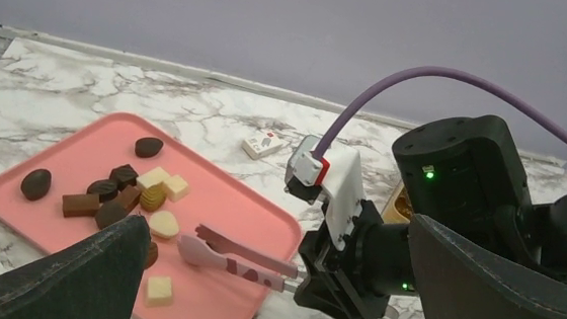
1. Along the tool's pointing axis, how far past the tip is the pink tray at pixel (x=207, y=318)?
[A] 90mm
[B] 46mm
A
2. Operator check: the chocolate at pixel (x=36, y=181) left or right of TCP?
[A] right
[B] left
B
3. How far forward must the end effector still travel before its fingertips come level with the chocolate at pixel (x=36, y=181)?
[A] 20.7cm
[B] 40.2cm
A
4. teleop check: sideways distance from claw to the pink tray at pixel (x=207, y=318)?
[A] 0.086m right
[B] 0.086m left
B
